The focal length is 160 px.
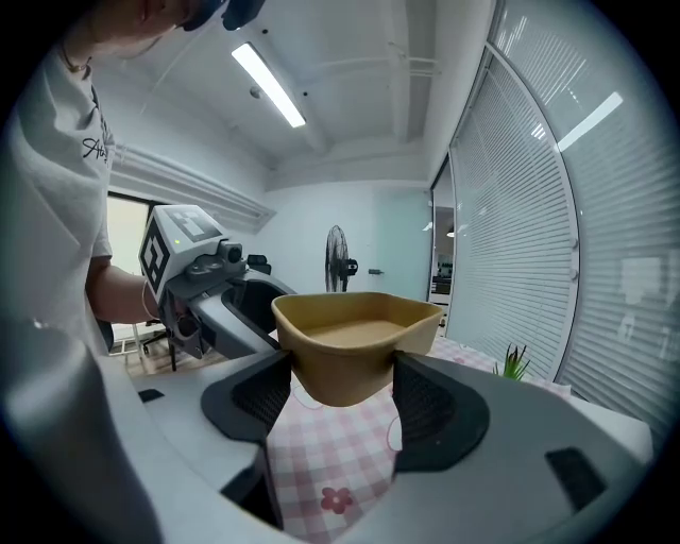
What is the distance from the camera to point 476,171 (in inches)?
34.10

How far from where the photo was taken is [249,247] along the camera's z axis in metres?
2.961

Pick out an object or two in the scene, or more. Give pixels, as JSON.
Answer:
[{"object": "container", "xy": [356, 341]}]

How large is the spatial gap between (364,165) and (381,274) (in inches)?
74.98

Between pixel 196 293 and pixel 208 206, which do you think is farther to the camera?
pixel 208 206

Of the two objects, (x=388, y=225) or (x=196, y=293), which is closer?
(x=196, y=293)

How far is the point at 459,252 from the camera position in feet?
3.996

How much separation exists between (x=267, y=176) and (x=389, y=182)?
2.556m

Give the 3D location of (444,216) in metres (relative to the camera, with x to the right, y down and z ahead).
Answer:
(1.586, -0.850, 2.137)

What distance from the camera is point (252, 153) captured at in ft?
8.331

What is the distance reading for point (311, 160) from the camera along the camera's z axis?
2759 mm

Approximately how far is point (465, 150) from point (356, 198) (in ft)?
5.622

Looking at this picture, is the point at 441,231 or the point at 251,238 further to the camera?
the point at 251,238

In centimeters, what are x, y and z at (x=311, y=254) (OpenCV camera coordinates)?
(-49.2, -29.4, 269.0)

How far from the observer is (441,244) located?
7.078 feet

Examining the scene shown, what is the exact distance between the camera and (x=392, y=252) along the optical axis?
231.3 centimetres

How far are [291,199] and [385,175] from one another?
1733 mm

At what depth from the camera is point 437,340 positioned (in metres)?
0.511
